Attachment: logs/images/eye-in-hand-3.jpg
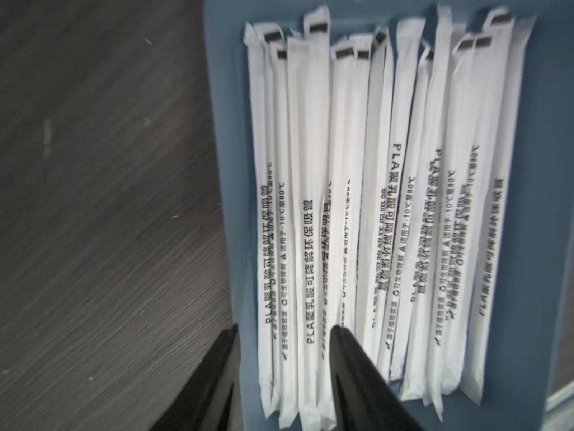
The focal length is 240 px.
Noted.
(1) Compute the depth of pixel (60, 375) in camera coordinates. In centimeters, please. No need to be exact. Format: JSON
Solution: {"value_cm": 17}
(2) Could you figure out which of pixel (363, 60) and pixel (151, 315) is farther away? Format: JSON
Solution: {"value": "pixel (151, 315)"}
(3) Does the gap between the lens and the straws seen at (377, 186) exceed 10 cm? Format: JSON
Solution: {"value": true}
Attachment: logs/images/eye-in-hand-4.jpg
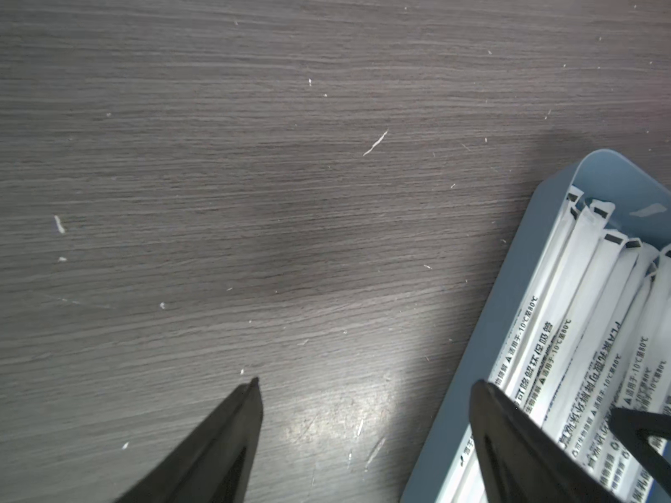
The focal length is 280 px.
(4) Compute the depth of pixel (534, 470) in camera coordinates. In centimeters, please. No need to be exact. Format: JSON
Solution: {"value_cm": 6}
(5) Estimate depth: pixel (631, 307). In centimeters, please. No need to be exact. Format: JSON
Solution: {"value_cm": 19}
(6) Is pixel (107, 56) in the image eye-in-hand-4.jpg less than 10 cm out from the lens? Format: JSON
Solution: {"value": false}
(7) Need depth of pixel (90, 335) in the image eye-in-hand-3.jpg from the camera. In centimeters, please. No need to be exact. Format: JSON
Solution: {"value_cm": 17}
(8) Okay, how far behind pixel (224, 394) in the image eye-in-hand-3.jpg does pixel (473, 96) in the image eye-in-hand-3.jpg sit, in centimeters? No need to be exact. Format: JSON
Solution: {"value_cm": 6}
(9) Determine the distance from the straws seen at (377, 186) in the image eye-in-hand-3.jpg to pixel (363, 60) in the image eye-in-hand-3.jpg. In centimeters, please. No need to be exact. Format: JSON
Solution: {"value_cm": 7}
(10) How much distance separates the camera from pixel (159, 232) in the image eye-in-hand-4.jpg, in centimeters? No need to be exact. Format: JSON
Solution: {"value_cm": 17}
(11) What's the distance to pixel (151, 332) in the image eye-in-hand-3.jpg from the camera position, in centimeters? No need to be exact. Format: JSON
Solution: {"value_cm": 17}
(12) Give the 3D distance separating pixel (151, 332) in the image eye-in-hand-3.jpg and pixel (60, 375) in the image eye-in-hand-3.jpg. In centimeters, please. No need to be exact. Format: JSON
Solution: {"value_cm": 7}
